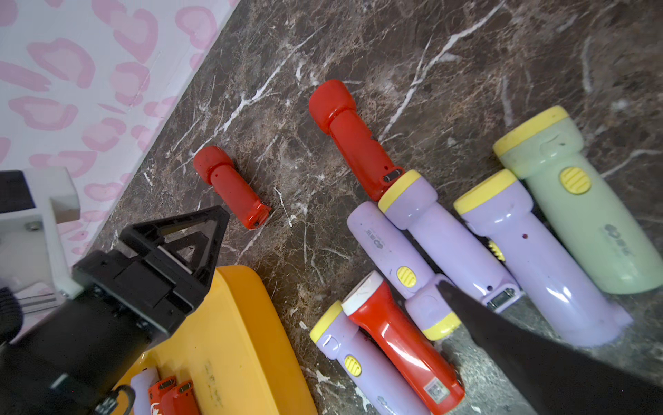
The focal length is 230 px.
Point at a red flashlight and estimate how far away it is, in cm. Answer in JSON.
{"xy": [212, 163], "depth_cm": 29.0}
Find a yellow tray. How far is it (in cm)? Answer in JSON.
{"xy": [229, 349], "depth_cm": 25.5}
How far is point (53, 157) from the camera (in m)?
0.384
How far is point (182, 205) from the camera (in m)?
0.347
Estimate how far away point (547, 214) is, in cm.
16.2
